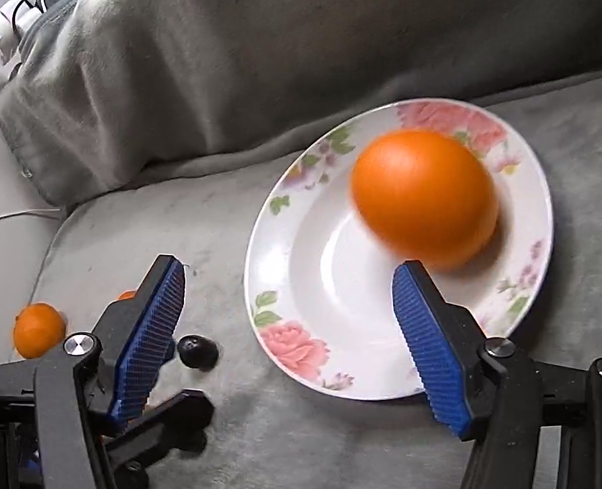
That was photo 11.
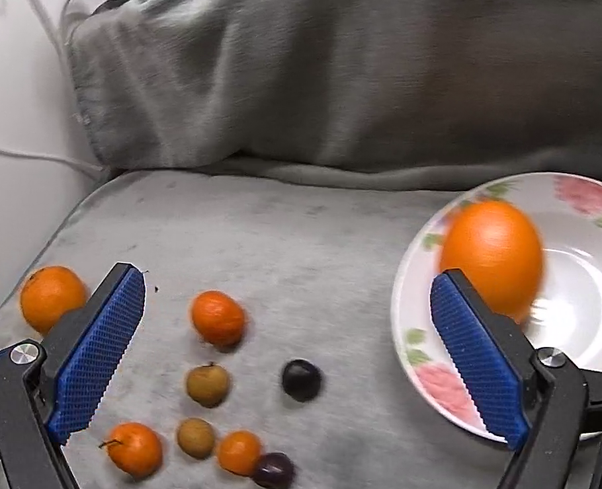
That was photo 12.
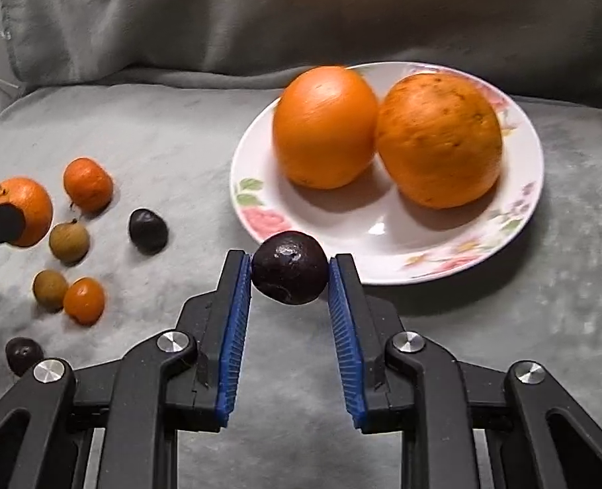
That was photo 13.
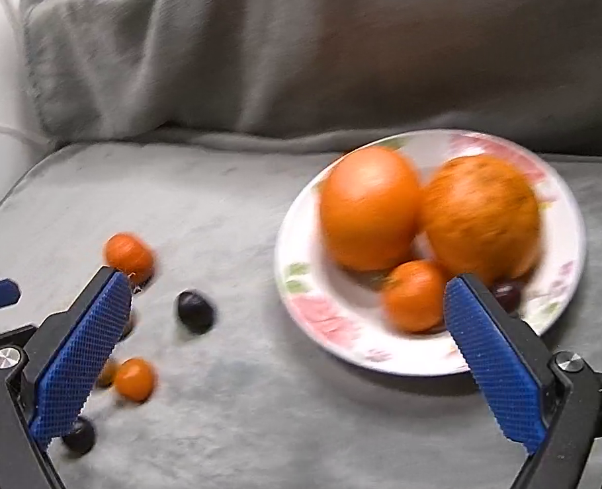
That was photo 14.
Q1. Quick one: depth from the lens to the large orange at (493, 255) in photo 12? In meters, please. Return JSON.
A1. {"result_m": 0.192}

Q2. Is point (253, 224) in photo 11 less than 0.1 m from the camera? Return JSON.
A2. {"result": false}

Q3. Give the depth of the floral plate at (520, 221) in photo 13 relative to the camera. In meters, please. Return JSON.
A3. {"result_m": 0.172}

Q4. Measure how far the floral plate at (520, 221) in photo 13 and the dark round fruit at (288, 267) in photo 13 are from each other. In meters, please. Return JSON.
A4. {"result_m": 0.119}

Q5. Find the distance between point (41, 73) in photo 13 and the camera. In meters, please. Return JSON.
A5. {"result_m": 0.412}

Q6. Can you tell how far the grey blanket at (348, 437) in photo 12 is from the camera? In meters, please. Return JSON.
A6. {"result_m": 0.218}

